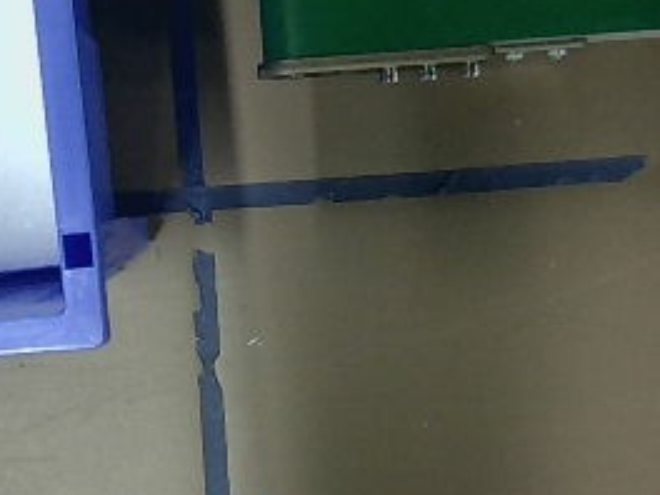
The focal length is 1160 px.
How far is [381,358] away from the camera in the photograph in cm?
47.2

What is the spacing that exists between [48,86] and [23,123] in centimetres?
10.4

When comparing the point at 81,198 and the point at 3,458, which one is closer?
the point at 81,198

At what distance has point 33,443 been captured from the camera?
1.545ft

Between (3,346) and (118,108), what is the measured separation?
15.1 cm

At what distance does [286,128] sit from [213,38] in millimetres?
46

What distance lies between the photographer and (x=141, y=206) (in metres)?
0.46

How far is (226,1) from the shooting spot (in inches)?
18.07

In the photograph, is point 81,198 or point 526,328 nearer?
point 81,198

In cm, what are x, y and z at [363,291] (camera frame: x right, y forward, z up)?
(1.3, 47.0, -1.8)

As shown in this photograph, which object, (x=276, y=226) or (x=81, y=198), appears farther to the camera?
(x=276, y=226)

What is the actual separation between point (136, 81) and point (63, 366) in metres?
0.12

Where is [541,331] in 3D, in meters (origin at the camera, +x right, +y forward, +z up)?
(0.084, 0.473, -0.034)

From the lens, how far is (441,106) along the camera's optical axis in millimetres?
465

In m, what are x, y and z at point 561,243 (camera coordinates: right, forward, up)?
(0.092, 0.470, 0.002)

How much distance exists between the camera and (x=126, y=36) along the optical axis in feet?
1.50

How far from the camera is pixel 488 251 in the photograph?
47.0cm

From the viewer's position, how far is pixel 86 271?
336 millimetres

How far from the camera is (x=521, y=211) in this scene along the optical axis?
46.9cm

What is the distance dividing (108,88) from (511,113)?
6.33 inches

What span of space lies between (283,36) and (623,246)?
0.17 meters
